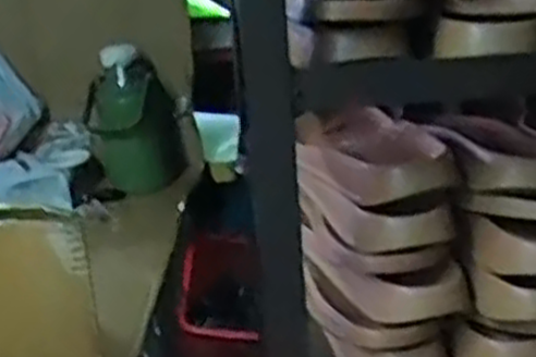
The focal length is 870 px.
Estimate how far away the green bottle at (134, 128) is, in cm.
129.8
